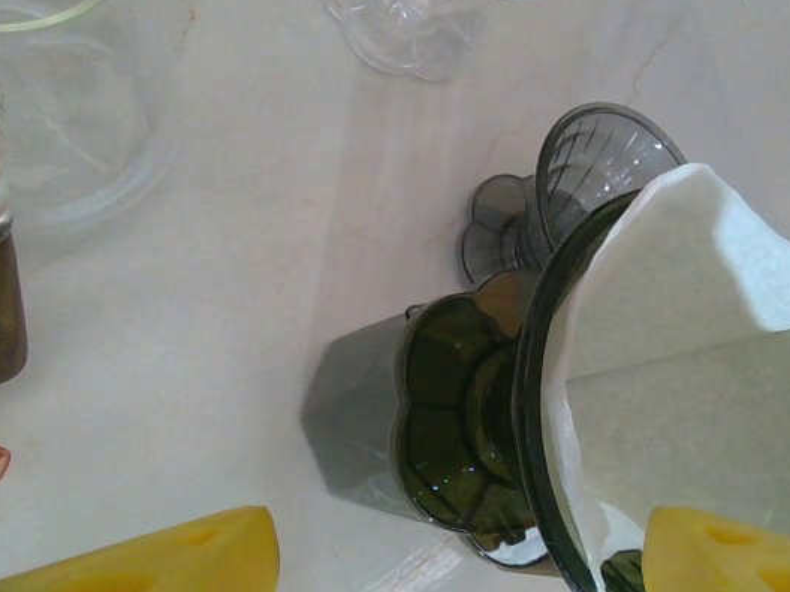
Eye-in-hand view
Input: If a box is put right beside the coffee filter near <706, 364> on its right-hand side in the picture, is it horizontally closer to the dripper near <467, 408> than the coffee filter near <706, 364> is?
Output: No
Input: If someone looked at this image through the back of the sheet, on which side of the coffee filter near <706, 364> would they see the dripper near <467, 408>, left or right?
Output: Right
